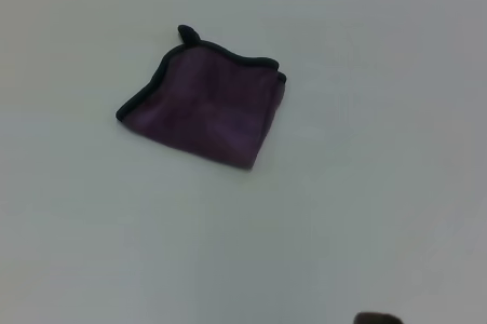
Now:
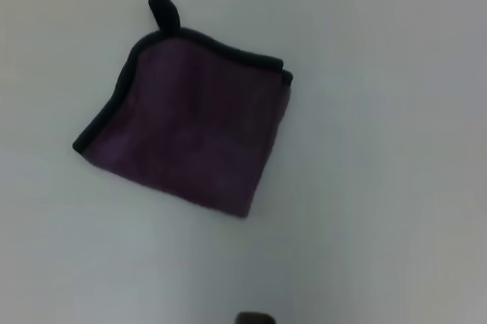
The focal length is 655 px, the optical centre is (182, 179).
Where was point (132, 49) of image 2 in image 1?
[164, 56]
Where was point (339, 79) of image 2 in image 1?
[324, 85]
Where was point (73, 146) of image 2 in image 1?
[116, 115]
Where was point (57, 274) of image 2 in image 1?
[97, 204]
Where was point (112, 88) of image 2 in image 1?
[149, 78]
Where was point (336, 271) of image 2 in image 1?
[325, 212]
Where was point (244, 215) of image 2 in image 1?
[249, 168]
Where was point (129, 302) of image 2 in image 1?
[154, 226]
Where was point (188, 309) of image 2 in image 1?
[203, 233]
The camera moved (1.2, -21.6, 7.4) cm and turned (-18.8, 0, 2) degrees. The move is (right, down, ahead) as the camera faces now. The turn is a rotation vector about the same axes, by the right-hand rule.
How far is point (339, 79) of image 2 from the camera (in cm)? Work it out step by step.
In image 1: (324, 85)
Lens distortion: small
With the camera's turn undone = (324, 85) rotated by (18.8, 0, -2) degrees = (332, -160)
Shift in y = -160 − 79 = -239 px
Pixels from centre = -160 − 179 = -339 px
Depth = (focal length × move down − pixels from centre × move ahead) ÷ shift = (655 × (-21.6) − (-339) × 7.4) ÷ (-239) = (-14148 − (-2508.6)) ÷ (-239) = -11639.4 ÷ (-239) = 48.7 cm
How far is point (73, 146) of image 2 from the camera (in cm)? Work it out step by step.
In image 1: (116, 115)
Lens distortion: small
With the camera's turn undone = (116, 115) rotated by (18.8, 0, -2) degrees = (104, -115)
Shift in y = -115 − 146 = -261 px
Pixels from centre = -115 − 179 = -294 px
Depth = (focal length × move down − pixels from centre × move ahead) ÷ shift = (655 × (-21.6) − (-294) × 7.4) ÷ (-261) = (-14148 − (-2175.6)) ÷ (-261) = -11972.4 ÷ (-261) = 45.9 cm
